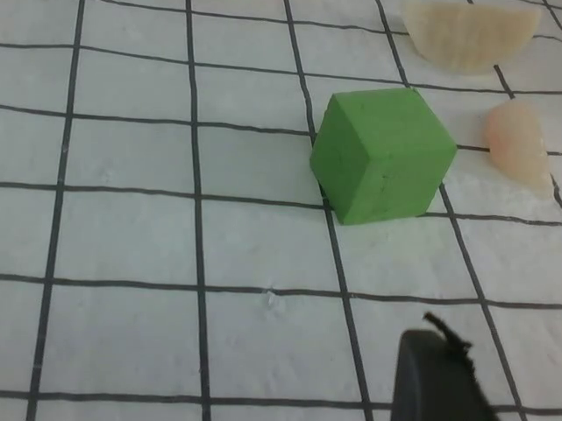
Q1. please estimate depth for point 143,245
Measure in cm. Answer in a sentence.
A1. Point 143,245 is at a depth of 26.1cm.

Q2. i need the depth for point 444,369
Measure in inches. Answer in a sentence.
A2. Point 444,369 appears at a camera distance of 4.1in.

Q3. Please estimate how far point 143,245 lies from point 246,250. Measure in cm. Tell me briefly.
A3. Straight-line distance, point 143,245 to point 246,250: 3.5cm.

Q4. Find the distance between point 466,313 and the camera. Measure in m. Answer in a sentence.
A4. Measured from the camera, point 466,313 is 0.275m away.

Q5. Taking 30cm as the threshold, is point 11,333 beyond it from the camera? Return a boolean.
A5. false

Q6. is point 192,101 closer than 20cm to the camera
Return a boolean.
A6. false

